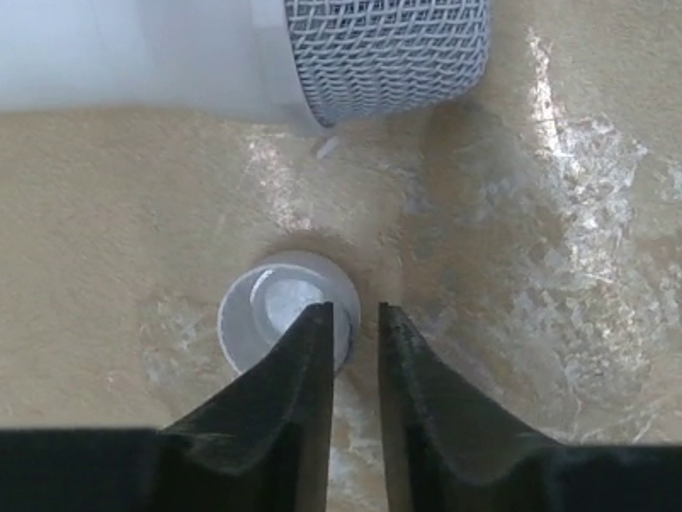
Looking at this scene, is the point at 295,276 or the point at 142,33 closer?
the point at 142,33

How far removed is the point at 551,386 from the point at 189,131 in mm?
102

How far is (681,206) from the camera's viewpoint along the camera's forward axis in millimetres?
140

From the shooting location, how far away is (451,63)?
0.10 meters

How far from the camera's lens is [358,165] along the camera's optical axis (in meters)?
0.15

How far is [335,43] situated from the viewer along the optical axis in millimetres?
100

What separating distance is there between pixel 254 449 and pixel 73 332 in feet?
0.38

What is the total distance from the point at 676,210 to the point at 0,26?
0.14 metres

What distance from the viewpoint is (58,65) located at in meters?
0.12

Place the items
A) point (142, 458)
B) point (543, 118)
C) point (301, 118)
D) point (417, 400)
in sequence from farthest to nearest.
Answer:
point (543, 118) → point (301, 118) → point (417, 400) → point (142, 458)

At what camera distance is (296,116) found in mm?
111

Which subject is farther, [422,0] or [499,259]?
[499,259]

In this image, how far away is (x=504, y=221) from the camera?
0.15m

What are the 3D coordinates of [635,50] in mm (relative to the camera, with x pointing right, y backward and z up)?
(60, -133, 42)

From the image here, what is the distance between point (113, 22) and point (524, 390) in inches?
4.59

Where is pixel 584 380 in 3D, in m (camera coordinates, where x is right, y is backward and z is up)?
(0.056, -0.154, -0.029)

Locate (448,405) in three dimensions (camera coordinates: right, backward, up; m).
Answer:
(0.014, -0.088, -0.020)

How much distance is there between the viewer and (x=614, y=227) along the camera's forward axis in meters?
0.14

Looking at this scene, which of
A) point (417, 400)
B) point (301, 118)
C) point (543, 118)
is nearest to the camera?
point (417, 400)

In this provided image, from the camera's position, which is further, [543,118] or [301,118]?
[543,118]

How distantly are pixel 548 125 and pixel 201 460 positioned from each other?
117 mm

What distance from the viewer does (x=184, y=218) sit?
15.8 centimetres

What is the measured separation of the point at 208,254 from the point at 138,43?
0.06 m
